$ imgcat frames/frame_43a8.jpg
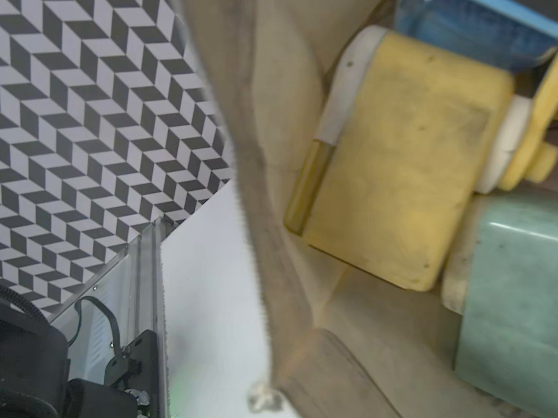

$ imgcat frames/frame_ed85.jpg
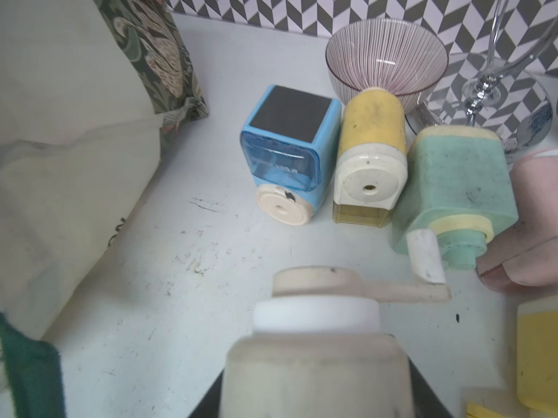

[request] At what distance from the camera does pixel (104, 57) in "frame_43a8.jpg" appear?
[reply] 46.2 centimeters
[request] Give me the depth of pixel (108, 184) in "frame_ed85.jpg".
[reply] 18.6 centimeters
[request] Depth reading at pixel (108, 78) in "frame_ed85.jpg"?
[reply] 17.6 centimeters
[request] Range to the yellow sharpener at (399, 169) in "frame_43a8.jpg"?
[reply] 12.7 centimeters
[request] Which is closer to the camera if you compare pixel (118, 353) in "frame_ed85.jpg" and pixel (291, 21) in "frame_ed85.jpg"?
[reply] pixel (118, 353) in "frame_ed85.jpg"
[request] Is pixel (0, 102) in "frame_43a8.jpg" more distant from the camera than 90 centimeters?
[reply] no
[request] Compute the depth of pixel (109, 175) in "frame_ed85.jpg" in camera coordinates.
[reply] 18.5 centimeters
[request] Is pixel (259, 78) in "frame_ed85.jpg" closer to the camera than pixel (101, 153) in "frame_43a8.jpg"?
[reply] yes
